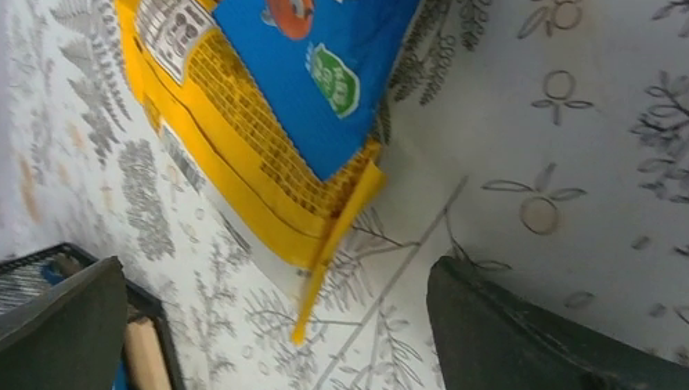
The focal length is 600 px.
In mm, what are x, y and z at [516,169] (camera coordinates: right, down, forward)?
(35, -5, 129)

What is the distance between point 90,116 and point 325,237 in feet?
0.701

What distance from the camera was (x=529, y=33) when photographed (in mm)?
118

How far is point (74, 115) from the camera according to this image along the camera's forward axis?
1.080 feet

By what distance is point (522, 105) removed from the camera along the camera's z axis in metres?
0.123

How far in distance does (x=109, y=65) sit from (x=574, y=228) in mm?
222

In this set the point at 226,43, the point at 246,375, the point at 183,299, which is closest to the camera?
the point at 226,43

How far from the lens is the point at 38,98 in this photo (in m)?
0.373

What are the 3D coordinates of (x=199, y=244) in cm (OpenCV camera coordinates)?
(-6.4, 2.1, 25.6)

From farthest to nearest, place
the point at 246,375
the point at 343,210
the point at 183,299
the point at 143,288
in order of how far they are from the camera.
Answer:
the point at 143,288
the point at 183,299
the point at 246,375
the point at 343,210

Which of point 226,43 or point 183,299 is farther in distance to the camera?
point 183,299

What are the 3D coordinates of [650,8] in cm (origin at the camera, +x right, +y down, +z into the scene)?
(4.9, -3.0, 10.2)

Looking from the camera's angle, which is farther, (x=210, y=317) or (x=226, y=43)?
(x=210, y=317)

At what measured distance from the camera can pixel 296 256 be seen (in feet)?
0.508

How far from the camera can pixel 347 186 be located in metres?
0.141

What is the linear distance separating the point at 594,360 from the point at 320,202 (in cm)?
7.5

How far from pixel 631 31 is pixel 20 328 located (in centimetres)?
11.2

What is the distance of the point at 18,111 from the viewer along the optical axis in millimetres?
419

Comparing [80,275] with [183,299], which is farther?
[183,299]

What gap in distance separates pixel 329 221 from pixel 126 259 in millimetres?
230

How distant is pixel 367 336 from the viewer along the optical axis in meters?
0.187

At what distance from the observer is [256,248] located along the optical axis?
165 millimetres

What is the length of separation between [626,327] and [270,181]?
8.5cm
